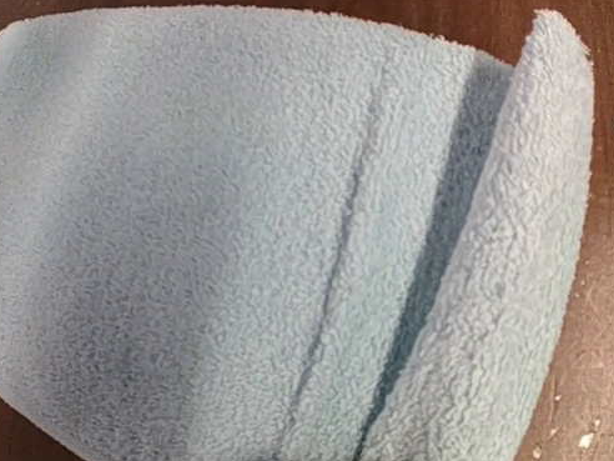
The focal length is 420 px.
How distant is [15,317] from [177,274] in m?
0.07

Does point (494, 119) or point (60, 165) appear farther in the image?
point (60, 165)

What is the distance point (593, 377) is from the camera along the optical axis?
0.304 feet

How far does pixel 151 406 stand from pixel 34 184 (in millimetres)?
93

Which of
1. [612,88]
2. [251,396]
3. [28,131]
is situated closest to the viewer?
[251,396]

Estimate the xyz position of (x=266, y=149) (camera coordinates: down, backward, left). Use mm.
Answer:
(-23, -116, 11)

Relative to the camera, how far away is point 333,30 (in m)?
0.12

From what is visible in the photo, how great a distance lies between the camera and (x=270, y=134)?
117mm

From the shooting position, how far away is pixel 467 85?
10.8 centimetres

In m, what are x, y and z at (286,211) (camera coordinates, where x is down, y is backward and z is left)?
(-0.005, -0.110, 0.005)

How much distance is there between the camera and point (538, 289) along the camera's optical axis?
81mm

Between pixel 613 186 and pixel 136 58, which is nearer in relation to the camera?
pixel 613 186

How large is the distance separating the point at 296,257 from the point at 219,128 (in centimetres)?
4.7

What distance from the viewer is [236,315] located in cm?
10.4

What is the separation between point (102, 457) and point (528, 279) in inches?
4.81

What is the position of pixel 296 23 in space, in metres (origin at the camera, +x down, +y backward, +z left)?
(-0.067, -0.125, 0.004)

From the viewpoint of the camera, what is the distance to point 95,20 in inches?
5.85

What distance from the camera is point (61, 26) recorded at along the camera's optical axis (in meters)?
0.15

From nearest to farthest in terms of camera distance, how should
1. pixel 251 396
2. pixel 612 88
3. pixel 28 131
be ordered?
pixel 251 396 → pixel 612 88 → pixel 28 131

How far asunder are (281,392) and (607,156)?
0.12m

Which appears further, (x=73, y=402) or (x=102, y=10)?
(x=102, y=10)

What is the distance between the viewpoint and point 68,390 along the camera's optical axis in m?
0.11

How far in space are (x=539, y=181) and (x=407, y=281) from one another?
0.128ft
